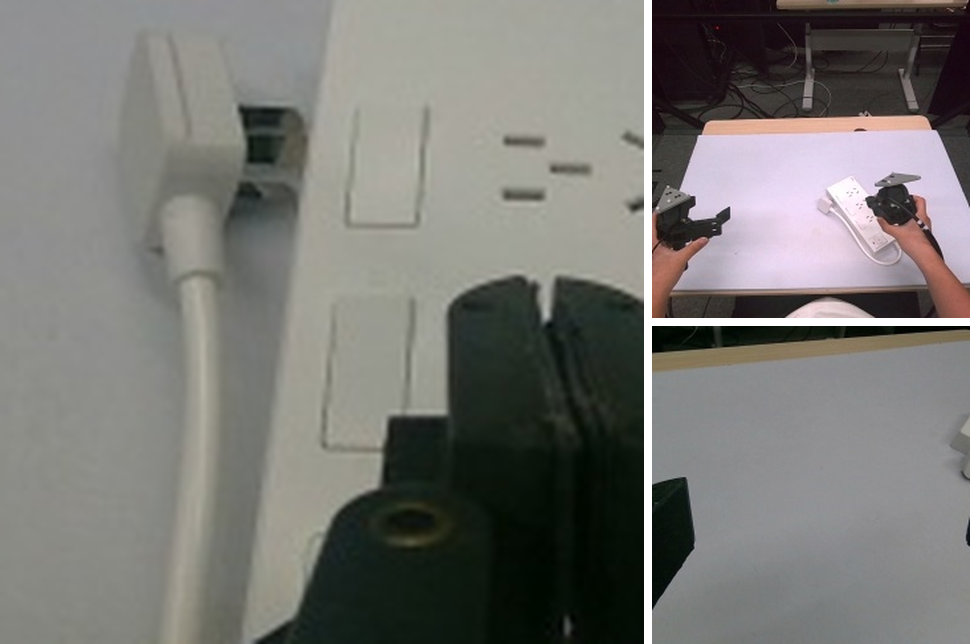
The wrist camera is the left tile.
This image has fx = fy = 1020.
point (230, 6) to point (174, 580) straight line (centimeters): 14.7
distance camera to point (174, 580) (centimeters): 16.9
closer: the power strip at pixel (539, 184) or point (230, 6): power strip at pixel (539, 184)
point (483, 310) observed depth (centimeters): 9.7
